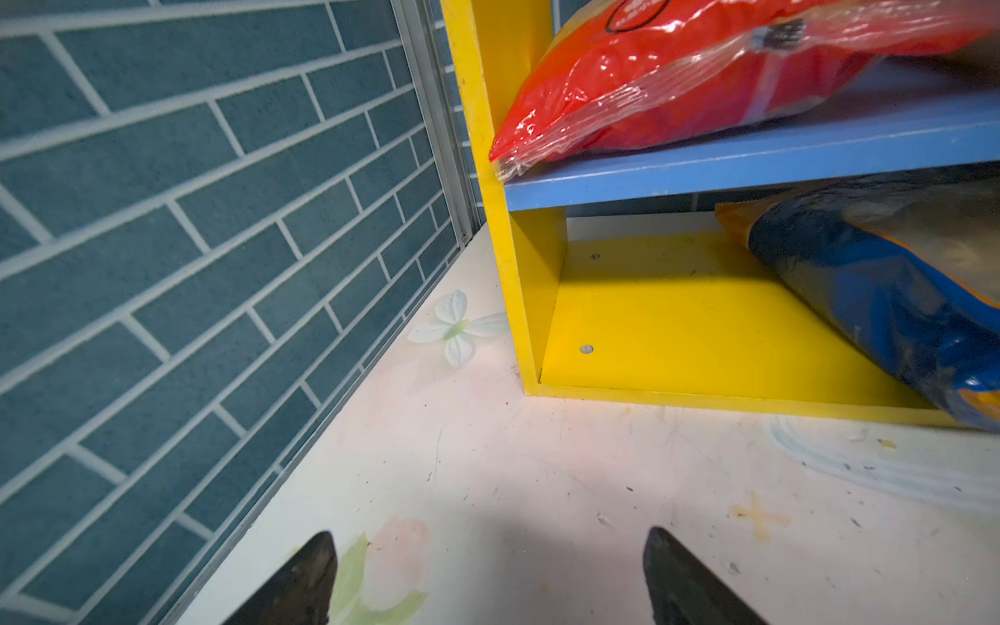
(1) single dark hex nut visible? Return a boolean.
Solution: false
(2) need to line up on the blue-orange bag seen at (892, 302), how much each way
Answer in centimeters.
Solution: Roughly 21.5 cm right and 2.3 cm up.
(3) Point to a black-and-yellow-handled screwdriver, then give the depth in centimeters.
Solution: The camera can't see the black-and-yellow-handled screwdriver from here.
